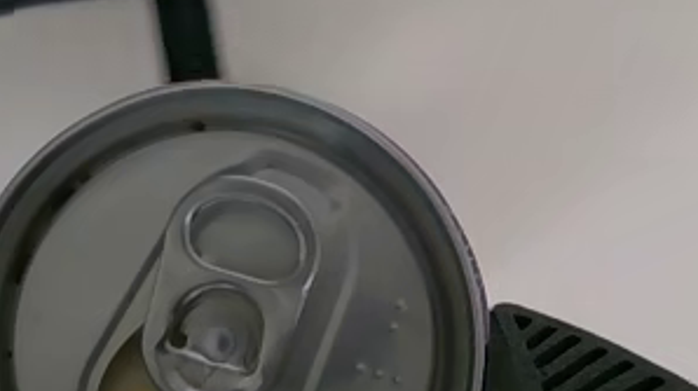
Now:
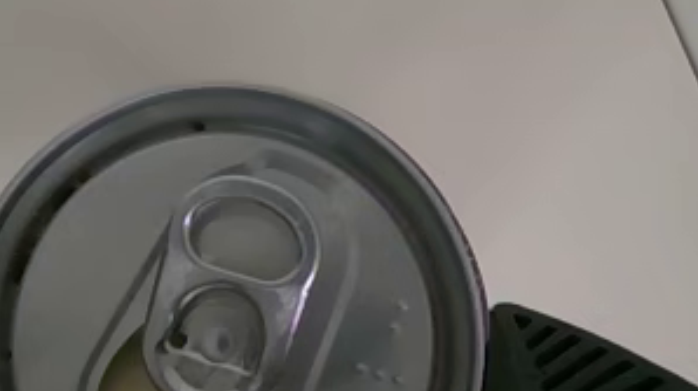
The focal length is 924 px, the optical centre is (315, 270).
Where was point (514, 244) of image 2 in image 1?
out of view
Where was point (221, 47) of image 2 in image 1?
out of view
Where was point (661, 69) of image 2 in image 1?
out of view
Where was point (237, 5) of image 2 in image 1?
out of view
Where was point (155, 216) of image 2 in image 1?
moved
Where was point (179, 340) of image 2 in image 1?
moved
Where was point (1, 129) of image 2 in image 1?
out of view
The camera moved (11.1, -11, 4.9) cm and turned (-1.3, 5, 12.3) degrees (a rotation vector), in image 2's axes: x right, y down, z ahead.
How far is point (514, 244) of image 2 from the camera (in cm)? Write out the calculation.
Same point in image 1: out of view, so can't triangulate
Depth ≈ 23.5 cm
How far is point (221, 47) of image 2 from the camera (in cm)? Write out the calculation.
Same point in image 1: out of view, so can't triangulate
Depth ≈ 23.6 cm
